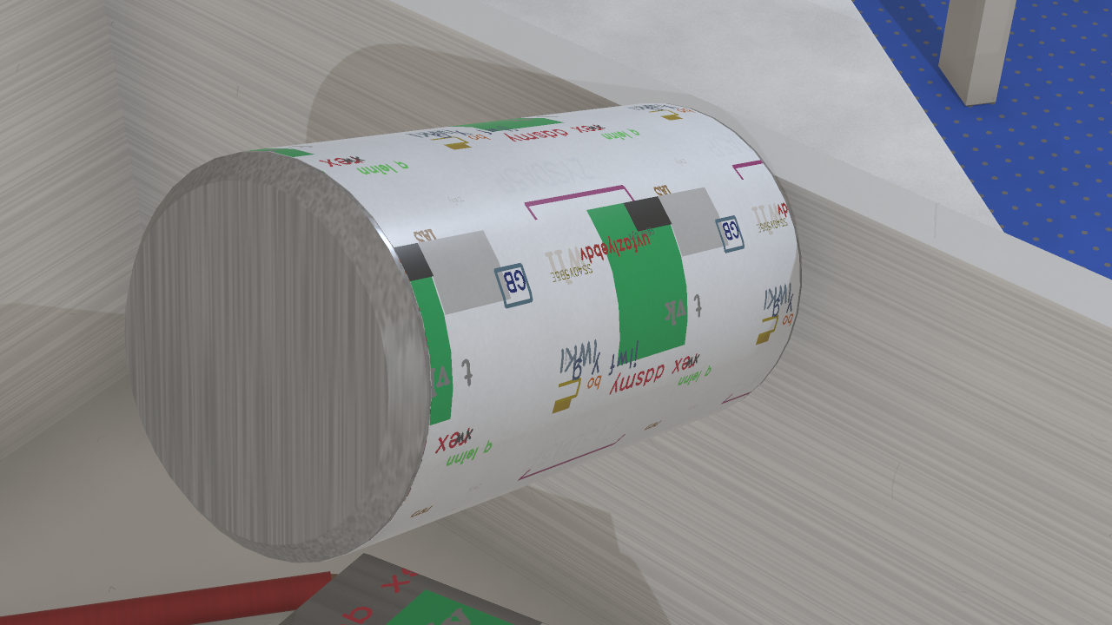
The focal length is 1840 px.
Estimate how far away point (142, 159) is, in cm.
52.2
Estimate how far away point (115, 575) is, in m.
0.505
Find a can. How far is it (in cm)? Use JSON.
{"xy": [449, 314], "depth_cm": 27.6}
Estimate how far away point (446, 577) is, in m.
0.505
